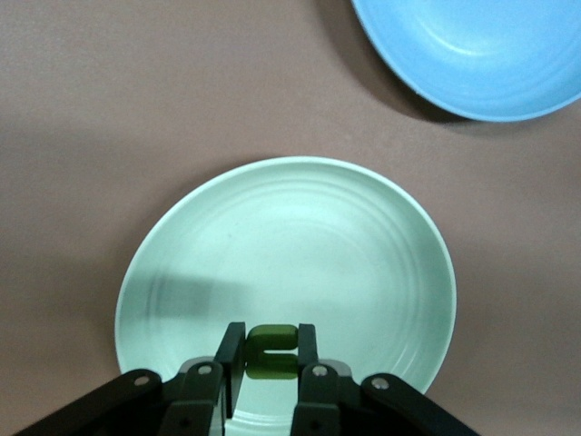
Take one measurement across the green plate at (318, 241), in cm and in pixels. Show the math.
Actual size ~ 18.4 cm
Edges: (131, 262), (453, 278)
Apparent size = sqrt((453 - 131)**2 + (278 - 262)**2) = 322 px
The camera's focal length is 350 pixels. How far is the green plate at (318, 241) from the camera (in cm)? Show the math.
Depth = focal length * actual size / apparent size = 350 * 18.4 / 322 = 20.0 cm
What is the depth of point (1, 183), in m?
0.18
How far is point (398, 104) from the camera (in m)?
0.21
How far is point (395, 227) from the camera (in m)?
0.22
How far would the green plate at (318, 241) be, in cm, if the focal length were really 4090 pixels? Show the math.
Depth = focal length * actual size / apparent size = 4090 * 18.4 / 322 = 233.7 cm
